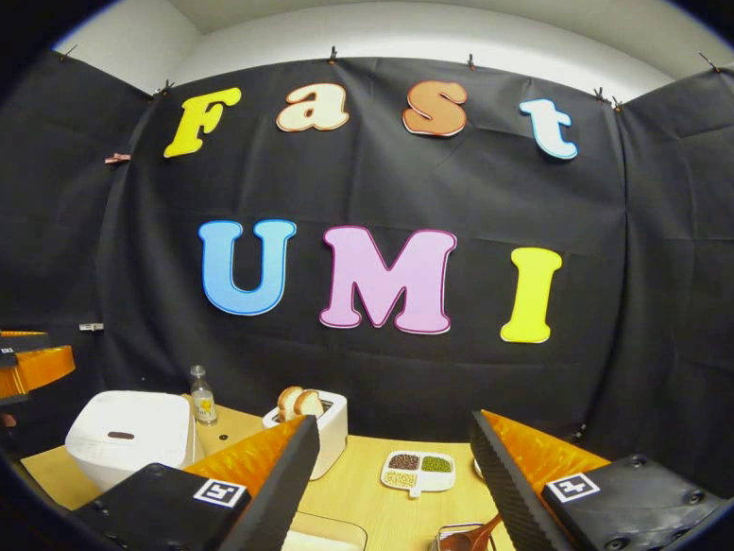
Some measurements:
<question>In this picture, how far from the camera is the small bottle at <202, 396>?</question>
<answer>Approximately 66.7cm.</answer>
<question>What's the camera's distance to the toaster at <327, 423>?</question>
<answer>Approximately 55.3cm.</answer>
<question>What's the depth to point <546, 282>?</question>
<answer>Approximately 76.7cm.</answer>
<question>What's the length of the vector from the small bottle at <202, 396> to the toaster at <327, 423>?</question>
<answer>Approximately 38.1cm.</answer>
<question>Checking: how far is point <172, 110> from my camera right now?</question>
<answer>Approximately 77.0cm.</answer>
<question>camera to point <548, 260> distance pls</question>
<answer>Approximately 76.8cm.</answer>
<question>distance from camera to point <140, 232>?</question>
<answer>Approximately 78.5cm.</answer>
